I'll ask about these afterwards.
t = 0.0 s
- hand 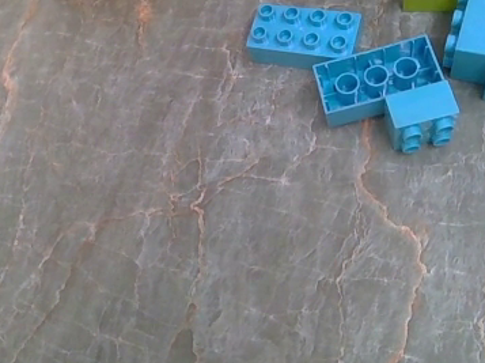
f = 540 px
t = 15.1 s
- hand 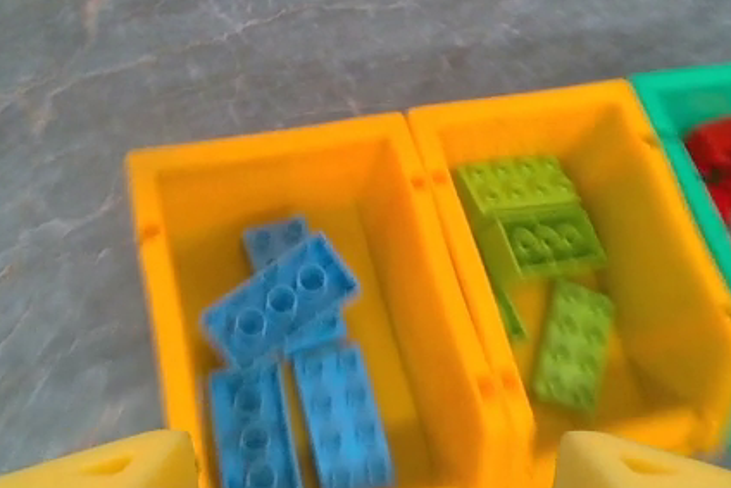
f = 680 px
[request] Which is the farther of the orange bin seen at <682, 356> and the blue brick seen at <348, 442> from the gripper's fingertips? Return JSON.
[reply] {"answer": "orange bin"}
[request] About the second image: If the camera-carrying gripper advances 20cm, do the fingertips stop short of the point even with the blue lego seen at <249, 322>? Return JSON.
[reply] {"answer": false}
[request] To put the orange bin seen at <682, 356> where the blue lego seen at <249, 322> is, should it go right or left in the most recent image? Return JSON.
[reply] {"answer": "left"}
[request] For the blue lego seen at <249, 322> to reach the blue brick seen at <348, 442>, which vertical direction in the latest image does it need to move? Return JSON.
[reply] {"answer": "down"}
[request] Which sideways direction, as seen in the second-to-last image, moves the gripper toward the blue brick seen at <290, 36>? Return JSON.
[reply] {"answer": "right"}
